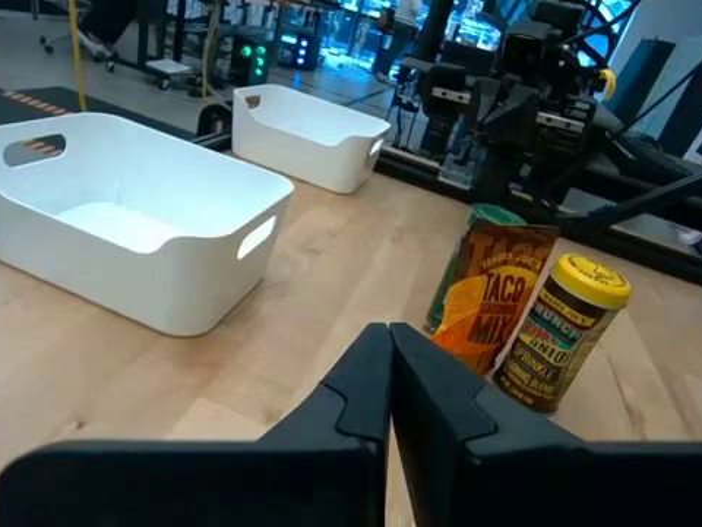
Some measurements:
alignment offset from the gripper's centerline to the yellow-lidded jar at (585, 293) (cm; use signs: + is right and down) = (14, 6)
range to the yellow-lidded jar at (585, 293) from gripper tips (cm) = 23
